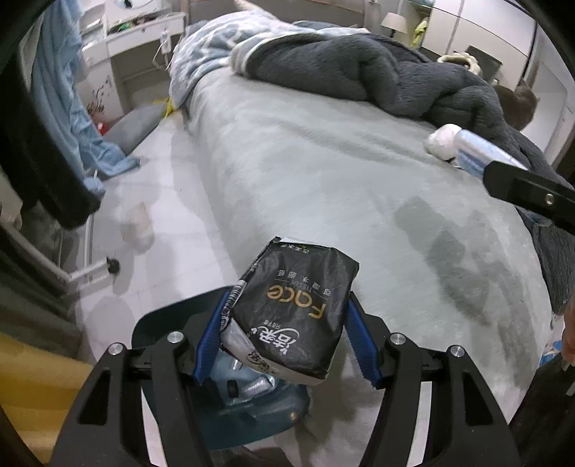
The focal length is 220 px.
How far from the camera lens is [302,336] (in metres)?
0.09

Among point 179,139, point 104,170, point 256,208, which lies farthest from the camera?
point 179,139

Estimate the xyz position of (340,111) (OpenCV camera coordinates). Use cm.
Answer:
(8.7, -19.9, 29.9)

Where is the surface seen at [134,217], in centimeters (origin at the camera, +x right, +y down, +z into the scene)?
(-55.7, -7.5, 68.1)

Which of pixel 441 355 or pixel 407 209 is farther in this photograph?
pixel 407 209

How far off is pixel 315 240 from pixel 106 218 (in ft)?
2.90

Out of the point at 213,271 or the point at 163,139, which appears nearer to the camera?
the point at 213,271

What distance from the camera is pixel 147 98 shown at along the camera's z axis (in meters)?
1.16

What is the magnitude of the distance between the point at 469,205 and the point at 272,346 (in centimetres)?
29.1

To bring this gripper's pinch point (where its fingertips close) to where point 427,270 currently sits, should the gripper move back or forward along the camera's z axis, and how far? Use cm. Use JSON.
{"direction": "forward", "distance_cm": 2.7}

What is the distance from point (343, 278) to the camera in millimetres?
104

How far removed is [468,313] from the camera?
0.443 ft

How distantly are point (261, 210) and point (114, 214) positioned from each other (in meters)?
0.80

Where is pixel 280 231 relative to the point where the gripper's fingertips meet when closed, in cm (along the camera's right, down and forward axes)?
(-0.4, -4.1, 7.8)

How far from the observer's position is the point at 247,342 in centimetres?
8.6

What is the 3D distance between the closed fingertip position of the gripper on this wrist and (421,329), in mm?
108

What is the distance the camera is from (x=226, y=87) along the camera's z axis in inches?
14.40

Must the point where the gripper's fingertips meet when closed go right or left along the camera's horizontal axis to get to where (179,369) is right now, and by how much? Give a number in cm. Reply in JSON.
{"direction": "left", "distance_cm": 3.6}

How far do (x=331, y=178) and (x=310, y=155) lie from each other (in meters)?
0.04

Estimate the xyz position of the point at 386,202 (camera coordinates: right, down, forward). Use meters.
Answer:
(0.098, -0.034, 0.196)

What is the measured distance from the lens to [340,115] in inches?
11.30

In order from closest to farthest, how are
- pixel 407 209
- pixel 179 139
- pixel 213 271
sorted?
pixel 407 209 < pixel 213 271 < pixel 179 139

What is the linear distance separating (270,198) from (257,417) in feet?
1.63

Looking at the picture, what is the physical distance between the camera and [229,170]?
28.7cm

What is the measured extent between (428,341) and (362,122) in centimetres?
29.6

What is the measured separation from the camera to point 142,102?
3.804 feet
